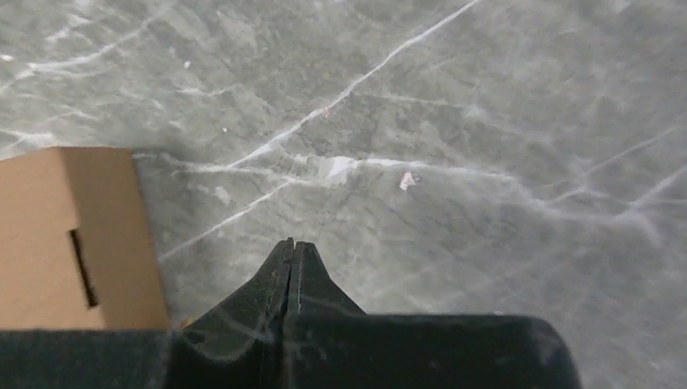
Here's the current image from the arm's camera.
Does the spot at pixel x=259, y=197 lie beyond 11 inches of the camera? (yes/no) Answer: No
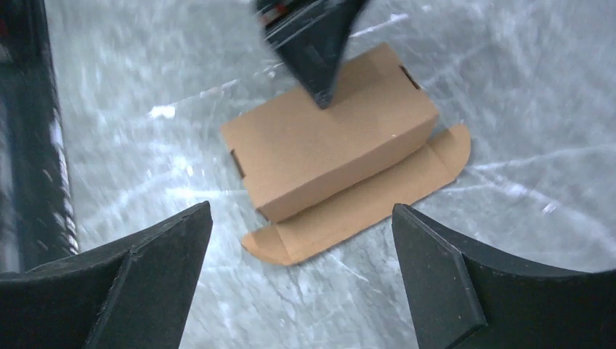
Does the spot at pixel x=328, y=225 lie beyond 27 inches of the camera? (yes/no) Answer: No
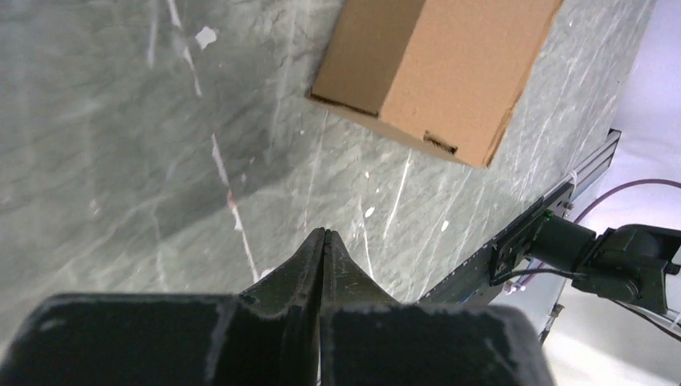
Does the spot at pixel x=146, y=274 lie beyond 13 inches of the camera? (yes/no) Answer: No
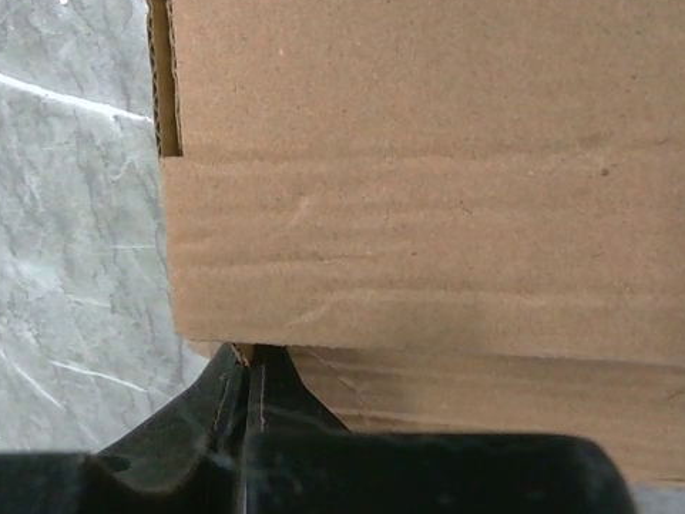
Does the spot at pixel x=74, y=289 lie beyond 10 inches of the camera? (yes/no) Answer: No
